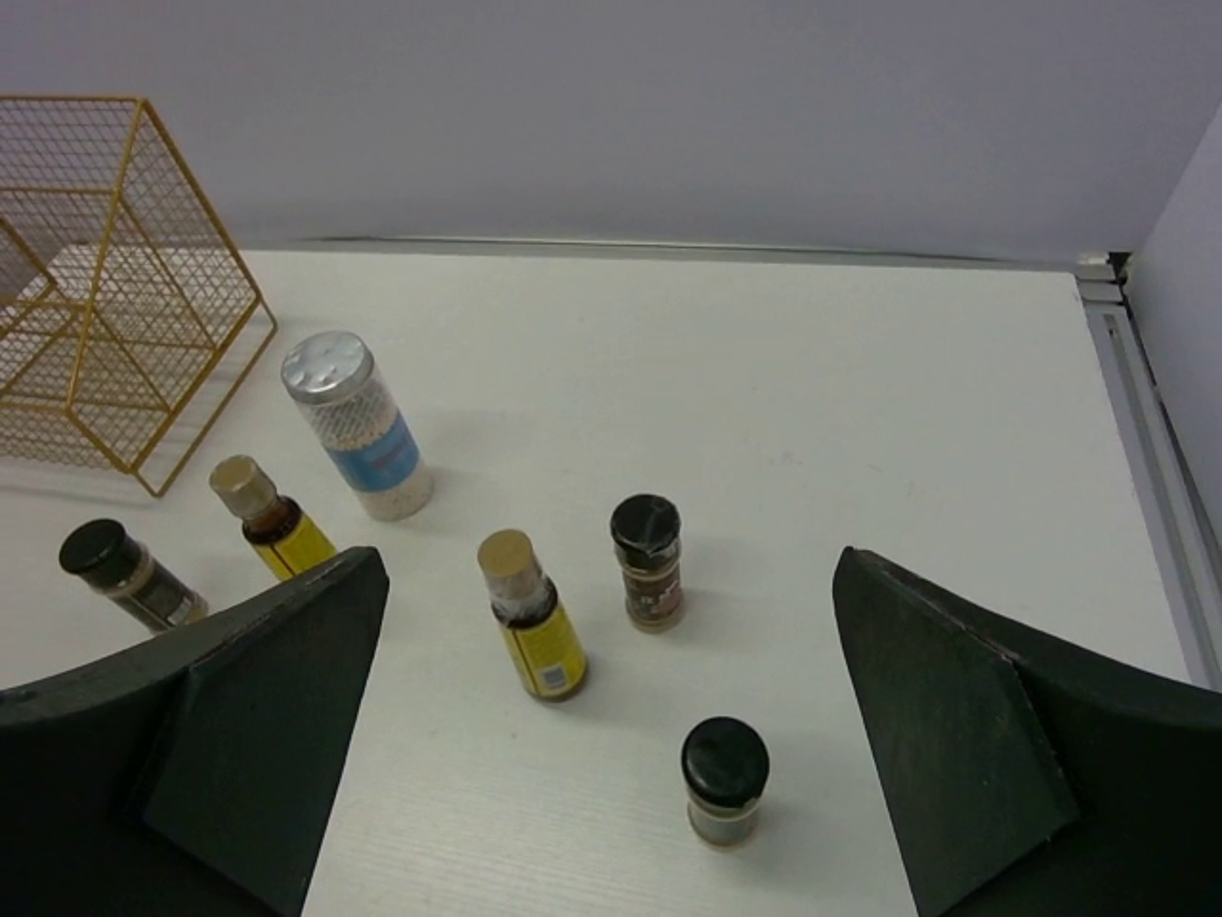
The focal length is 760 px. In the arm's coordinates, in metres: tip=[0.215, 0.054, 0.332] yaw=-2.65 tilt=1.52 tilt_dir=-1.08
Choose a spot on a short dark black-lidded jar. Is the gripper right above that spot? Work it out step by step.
Short dark black-lidded jar: pixel (722, 755)
Spot straight below the gripper: (680, 870)
Gap right in the picture ≈ 0.026 m
Gap up in the picture ≈ 0.030 m
Picture right, in the arm's axes = (cos(yaw), sin(yaw)) = (cos(-2.65), sin(-2.65)) = (-0.882, -0.472)
Picture up, in the arm's axes = (-sin(yaw), cos(yaw)) = (0.472, -0.882)
Move = gap right · picture right + gap up · picture up = 0.026 · (-0.882, -0.472) + 0.030 · (0.472, -0.882) = (-0.009, -0.039) m
Goal = tip + move = (0.215, 0.054) + (-0.009, -0.039) = (0.206, 0.015) m
Distance to move = √((-0.009)² + (-0.039)²) = 0.040 m
Lined up (within 0.02 m)? 0.040 ≥ 0.02, so no
